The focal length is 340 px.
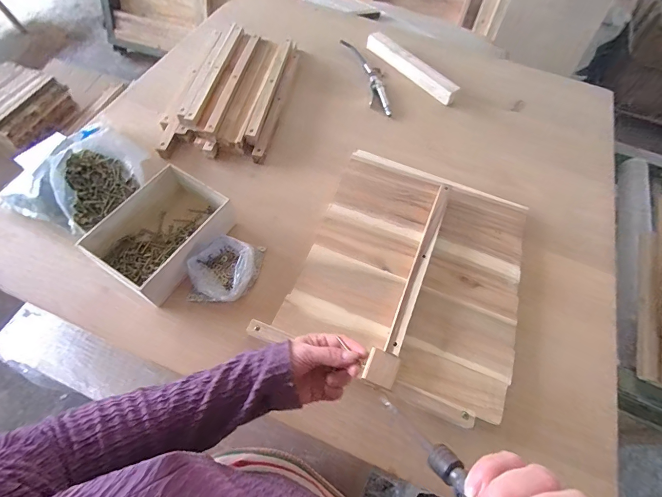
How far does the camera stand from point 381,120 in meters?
0.77

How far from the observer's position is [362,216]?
62.6cm

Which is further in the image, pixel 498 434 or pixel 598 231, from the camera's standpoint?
pixel 598 231

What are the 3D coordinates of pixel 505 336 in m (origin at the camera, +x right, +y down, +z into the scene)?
(0.269, 0.135, 0.529)

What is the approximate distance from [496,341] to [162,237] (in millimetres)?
561

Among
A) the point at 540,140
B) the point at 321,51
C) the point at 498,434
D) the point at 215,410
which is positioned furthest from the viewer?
the point at 321,51

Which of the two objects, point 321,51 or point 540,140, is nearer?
point 540,140

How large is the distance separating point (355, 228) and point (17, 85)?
1.70 metres

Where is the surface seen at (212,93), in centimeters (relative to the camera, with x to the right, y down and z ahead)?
(-24.6, -32.3, 71.4)

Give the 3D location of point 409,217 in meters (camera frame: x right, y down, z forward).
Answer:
(0.146, -0.057, 0.635)

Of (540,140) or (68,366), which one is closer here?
(68,366)

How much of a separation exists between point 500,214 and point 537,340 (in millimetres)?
227

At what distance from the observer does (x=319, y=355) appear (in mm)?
374

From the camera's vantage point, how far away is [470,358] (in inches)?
19.92

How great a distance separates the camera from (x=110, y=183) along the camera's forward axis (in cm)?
63.2

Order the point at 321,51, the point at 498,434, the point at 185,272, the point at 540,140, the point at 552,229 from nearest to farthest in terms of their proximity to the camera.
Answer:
the point at 498,434 → the point at 185,272 → the point at 552,229 → the point at 540,140 → the point at 321,51

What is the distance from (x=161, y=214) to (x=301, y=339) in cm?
36.0

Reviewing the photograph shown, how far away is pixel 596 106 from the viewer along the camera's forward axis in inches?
31.72

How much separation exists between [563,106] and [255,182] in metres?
0.73

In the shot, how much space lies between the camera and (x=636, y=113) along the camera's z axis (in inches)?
75.59

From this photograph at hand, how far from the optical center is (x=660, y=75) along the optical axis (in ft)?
5.91

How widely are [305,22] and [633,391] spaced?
1133mm

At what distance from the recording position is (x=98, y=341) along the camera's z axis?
1.847 feet
